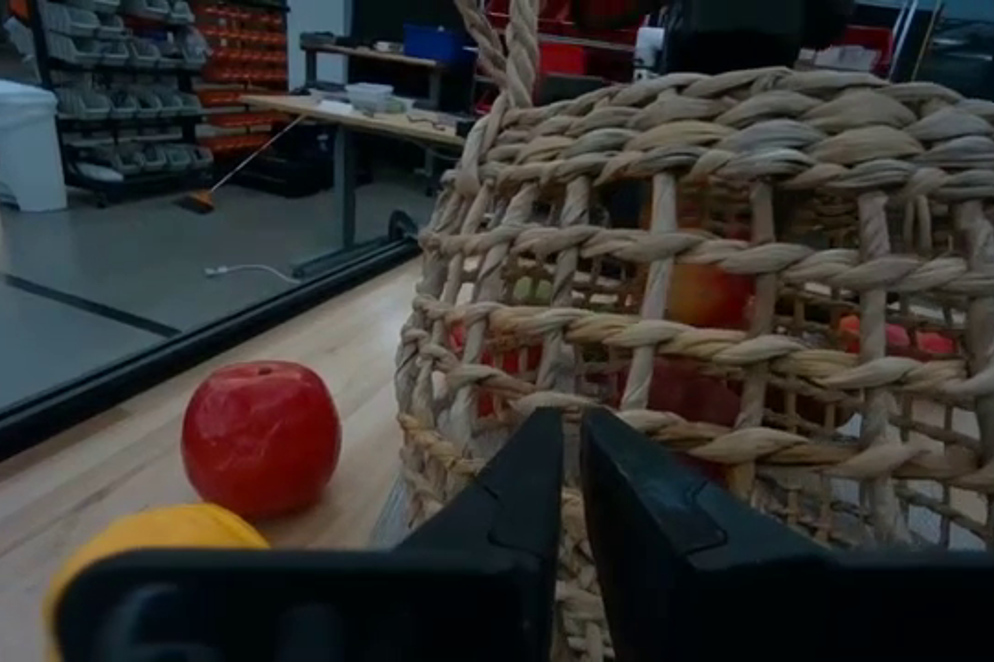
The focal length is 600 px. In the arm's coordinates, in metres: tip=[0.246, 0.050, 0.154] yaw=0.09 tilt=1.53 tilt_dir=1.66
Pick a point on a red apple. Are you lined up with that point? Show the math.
Red apple: pixel (262, 436)
Spot straight below the gripper: below the picture
Offset right in the picture ~ -0.121 m
Offset up in the picture ~ 0.146 m
Picture right, in the arm's axes = (cos(yaw), sin(yaw)) = (cos(0.09), sin(0.09)) = (0.996, 0.090)
Picture up, in the arm's axes = (-sin(yaw), cos(yaw)) = (-0.090, 0.996)
Move = offset right * picture right + offset up * picture up = -0.121 * (0.996, 0.090) + 0.146 * (-0.090, 0.996) = (-0.134, 0.135) m
New position = tip + move = (0.246, 0.050) + (-0.134, 0.135) = (0.112, 0.185) m
Length of the move = sqrt((-0.134)**2 + 0.135**2) = 0.190 m
Lined up (within 0.02 m)? 0.190 >= 0.02, so no
